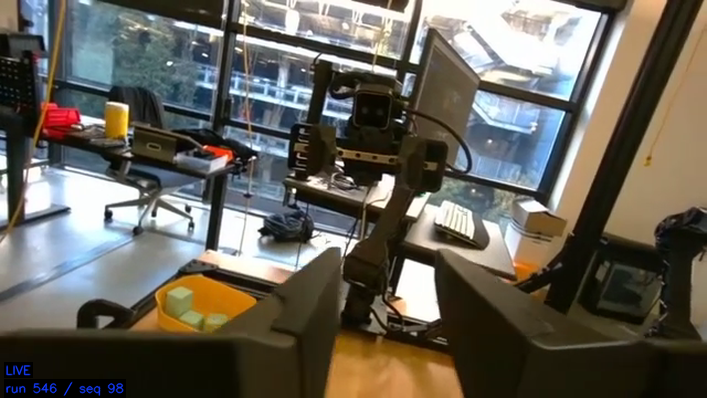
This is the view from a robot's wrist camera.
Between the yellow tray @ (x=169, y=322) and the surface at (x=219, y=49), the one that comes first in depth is the yellow tray @ (x=169, y=322).
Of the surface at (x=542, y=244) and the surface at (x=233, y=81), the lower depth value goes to the surface at (x=542, y=244).
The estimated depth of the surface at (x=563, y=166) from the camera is 3.10 m.
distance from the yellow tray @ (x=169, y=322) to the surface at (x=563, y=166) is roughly 3.33 m
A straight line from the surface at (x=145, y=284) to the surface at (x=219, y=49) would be 2.24 m long.
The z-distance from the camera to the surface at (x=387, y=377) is 0.60 m.
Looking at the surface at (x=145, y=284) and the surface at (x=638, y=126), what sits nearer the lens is the surface at (x=638, y=126).
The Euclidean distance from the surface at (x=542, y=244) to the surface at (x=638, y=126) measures 2.61 m.
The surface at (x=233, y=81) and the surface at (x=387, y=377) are 3.34 m apart.
